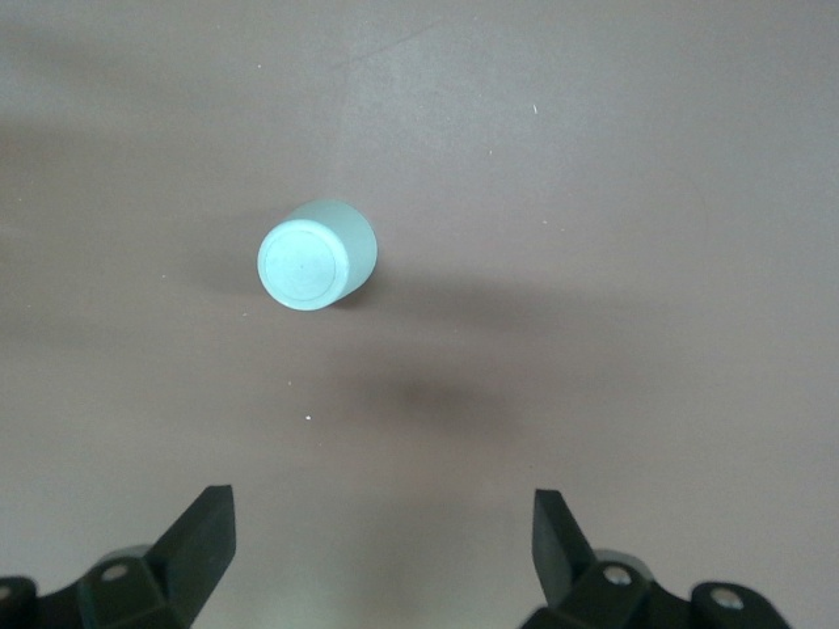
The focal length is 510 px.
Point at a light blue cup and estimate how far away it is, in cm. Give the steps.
Location: (319, 254)
Edges: (286, 219), (347, 292)
Size in the image = √((347 − 286)² + (292 − 219)²) = 95 px
Real size ≈ 5.7 cm
Distance from the camera = focal length × real size ÷ size in the image = 510 × 5.7 ÷ 95 = 30.6 cm
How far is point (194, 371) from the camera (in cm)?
42.1
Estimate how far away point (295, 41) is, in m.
0.352
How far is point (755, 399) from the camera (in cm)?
40.5
